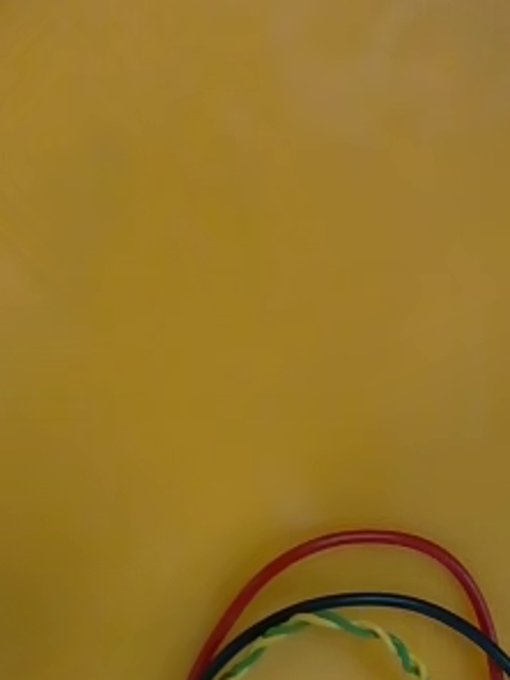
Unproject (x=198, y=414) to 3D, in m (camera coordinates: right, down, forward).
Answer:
(-0.008, 0.011, 0.129)

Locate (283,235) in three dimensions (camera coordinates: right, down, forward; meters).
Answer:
(0.004, -0.014, 0.126)

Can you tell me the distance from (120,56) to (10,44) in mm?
14

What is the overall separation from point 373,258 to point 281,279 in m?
0.013

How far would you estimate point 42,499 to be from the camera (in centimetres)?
12.9

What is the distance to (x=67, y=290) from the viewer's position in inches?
4.89

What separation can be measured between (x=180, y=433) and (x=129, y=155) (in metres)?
0.039

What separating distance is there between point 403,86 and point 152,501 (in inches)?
2.59

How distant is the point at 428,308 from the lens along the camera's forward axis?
0.130 meters

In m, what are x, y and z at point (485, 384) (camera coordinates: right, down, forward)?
(0.032, 0.007, 0.133)

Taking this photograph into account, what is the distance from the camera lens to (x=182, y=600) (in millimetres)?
134

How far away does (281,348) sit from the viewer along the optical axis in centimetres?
12.9

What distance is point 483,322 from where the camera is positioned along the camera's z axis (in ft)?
0.429

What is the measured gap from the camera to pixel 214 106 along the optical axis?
0.122 meters

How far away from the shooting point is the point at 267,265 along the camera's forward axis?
4.97 inches

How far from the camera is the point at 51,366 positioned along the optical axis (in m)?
0.126
